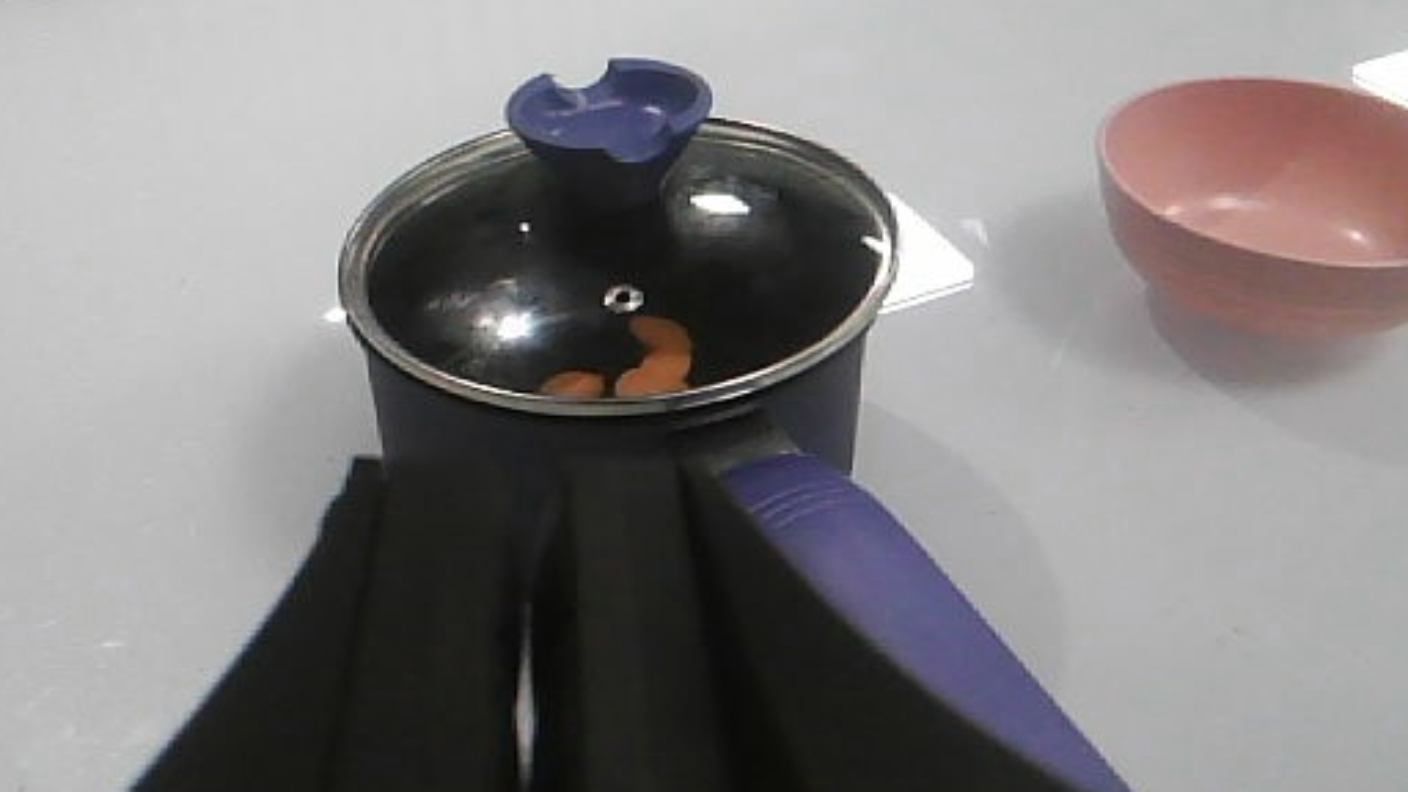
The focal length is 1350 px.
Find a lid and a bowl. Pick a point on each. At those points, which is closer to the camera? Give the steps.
Lid: at (598, 259), depth ≈ 39.5 cm
Bowl: at (1258, 196), depth ≈ 54.1 cm
Comparison: 39.5 < 54.1
Answer: lid
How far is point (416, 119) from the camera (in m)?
0.687
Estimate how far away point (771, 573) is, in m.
0.097
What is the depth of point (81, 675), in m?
0.410
